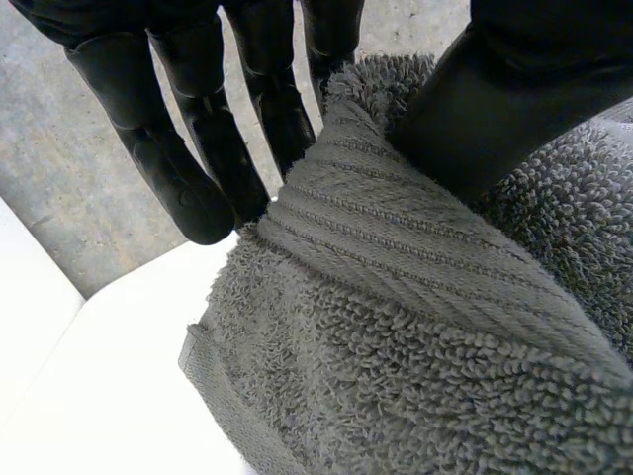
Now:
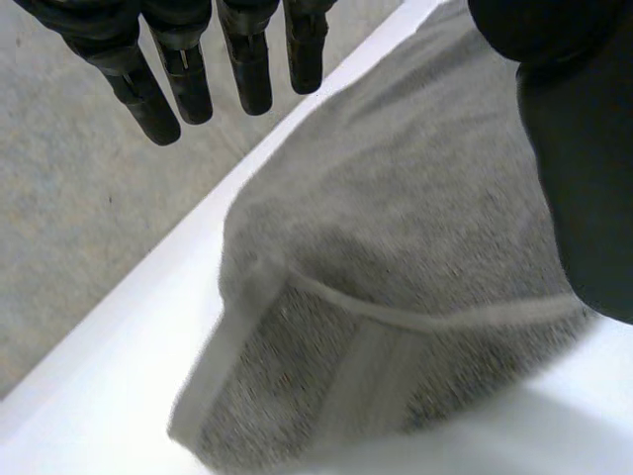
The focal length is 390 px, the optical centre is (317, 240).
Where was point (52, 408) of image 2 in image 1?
[145, 303]
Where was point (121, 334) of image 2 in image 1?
[217, 264]
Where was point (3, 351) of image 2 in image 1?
[124, 243]
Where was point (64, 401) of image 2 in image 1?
[156, 301]
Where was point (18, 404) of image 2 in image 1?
[121, 290]
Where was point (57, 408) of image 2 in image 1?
[149, 305]
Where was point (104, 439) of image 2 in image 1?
[177, 345]
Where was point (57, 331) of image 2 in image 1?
[168, 242]
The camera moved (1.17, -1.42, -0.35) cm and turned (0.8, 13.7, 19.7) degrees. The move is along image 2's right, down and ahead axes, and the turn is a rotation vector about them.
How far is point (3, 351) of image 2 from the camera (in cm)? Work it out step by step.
Same point in image 1: (124, 243)
Lens distortion: small
Without the rotation = (124, 243) rotated by (-0.8, -13.7, -19.7) degrees = (7, 343)
Disparity in y = 343 - 351 = -8 px, too small to triangulate
Estimated depth ~ 54.9 cm
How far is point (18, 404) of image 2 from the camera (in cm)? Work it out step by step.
Same point in image 1: (121, 290)
Lens distortion: small
Without the rotation = (121, 290) rotated by (-0.8, -13.7, -19.7) degrees = (23, 395)
Disparity in y = 395 - 404 = -9 px, too small to triangulate
Estimated depth ~ 50.5 cm
